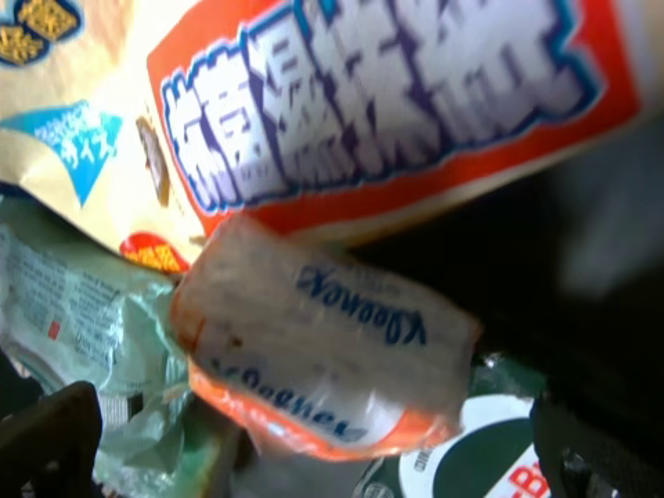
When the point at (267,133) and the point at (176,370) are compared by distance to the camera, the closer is the point at (267,133).
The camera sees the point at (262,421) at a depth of 8 centimetres.
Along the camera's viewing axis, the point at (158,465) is 15 centimetres out.
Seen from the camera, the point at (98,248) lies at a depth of 14 centimetres.
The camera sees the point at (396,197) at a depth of 7 centimetres.
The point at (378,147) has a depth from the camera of 6 centimetres.
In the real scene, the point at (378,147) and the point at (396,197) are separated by 1 centimetre, point to point.
